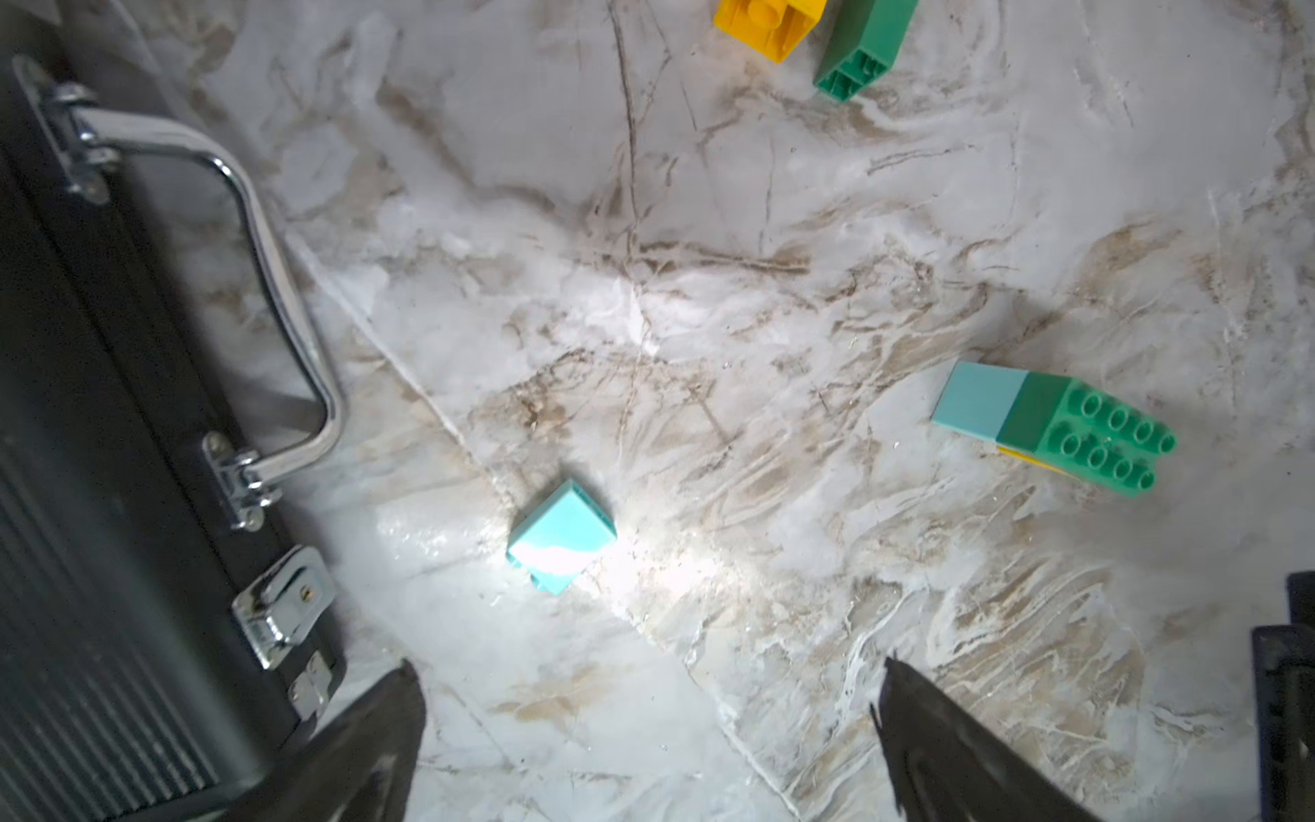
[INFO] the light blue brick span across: 42 mm.
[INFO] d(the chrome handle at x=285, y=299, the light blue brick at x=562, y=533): 138 mm.
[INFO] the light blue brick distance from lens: 204 mm.
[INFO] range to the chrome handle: 177 mm.
